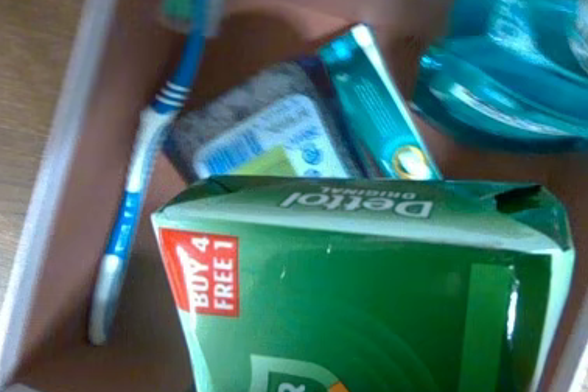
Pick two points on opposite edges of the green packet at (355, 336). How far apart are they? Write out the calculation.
Actual size ≈ 4.6 cm
Edge pixels: (185, 336), (551, 336)
Size in pixels = 551 − 185 = 366 px
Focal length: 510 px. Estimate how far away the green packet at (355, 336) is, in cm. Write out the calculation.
Distance from the camera = focal length × actual size / size in pixels = 510 × 4.6 / 366 = 6.4 cm
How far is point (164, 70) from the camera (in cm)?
21.9
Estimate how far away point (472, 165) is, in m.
0.25
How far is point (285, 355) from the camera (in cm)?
6.4
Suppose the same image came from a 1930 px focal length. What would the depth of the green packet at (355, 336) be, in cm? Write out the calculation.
Distance from the camera = focal length × actual size / size in pixels = 1930 × 4.6 / 366 = 24.3 cm
